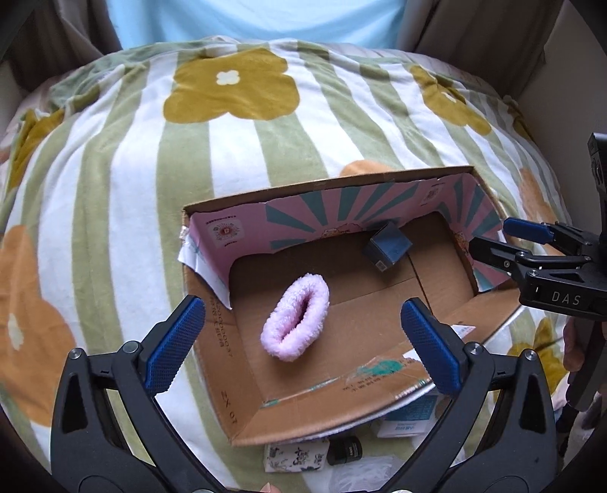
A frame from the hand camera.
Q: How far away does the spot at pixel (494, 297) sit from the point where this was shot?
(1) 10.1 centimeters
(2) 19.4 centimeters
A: 2
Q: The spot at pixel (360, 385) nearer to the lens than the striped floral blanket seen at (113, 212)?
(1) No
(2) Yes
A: 2
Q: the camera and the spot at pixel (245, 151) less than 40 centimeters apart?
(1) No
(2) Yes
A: 2
